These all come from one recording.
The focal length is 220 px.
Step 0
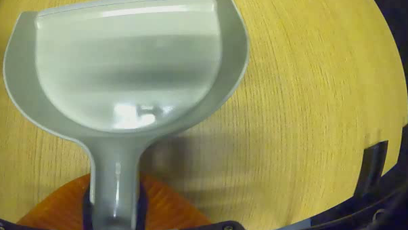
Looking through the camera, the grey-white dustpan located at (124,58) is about 15.6 centimeters away.
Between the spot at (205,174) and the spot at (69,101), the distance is 12.8 centimeters.
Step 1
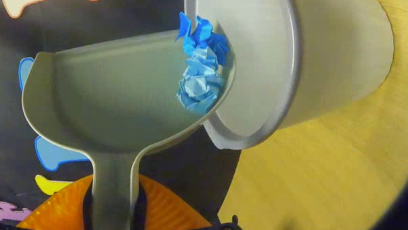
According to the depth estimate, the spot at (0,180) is 52.0 centimeters from the camera.
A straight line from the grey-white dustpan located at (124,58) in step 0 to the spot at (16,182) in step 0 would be 16.6 centimeters long.
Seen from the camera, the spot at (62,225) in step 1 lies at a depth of 7.2 centimeters.
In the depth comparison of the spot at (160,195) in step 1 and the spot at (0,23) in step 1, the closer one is the spot at (160,195) in step 1.
